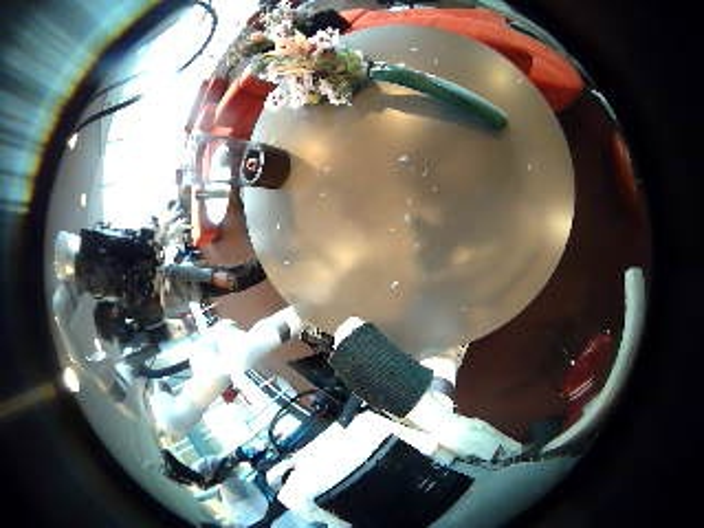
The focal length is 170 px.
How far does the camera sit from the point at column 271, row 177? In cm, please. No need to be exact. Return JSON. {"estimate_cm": 37}
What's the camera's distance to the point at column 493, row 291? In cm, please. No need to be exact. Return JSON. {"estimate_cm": 22}
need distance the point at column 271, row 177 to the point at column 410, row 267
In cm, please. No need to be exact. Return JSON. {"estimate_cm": 39}
